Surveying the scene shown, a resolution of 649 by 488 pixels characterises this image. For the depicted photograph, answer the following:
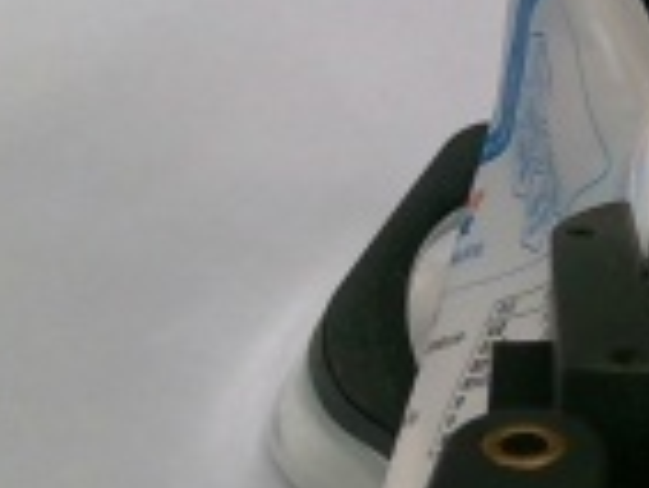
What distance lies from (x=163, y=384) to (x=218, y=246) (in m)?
0.040

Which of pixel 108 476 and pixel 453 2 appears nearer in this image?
pixel 108 476

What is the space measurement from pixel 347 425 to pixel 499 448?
114mm

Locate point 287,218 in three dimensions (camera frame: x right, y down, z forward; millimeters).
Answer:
(-9, -7, 282)

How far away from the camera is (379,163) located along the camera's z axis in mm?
294

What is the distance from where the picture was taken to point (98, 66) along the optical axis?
0.956ft

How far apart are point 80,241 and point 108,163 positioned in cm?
2.3

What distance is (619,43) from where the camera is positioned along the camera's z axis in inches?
4.76

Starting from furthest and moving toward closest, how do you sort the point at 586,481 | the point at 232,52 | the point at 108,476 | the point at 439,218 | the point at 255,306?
1. the point at 232,52
2. the point at 255,306
3. the point at 108,476
4. the point at 439,218
5. the point at 586,481

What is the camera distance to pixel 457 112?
0.306 meters

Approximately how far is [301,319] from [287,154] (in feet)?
0.163

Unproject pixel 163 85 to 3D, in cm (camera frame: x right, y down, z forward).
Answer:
(-4.2, -4.3, 29.2)

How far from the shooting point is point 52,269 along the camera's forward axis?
266 millimetres

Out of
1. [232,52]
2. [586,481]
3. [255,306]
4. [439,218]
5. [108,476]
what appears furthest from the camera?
[232,52]

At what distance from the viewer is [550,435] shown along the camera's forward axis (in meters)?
0.074

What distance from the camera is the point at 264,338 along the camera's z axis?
0.875ft

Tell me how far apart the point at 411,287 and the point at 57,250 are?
0.368 feet

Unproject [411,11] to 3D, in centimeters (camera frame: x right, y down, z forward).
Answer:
(2.8, -7.3, 31.9)

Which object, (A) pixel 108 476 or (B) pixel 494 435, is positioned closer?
(B) pixel 494 435

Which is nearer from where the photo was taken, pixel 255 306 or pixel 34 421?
pixel 34 421

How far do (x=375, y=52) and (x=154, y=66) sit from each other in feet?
0.209

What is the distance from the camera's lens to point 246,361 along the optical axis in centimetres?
26.3

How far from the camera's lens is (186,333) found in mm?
264
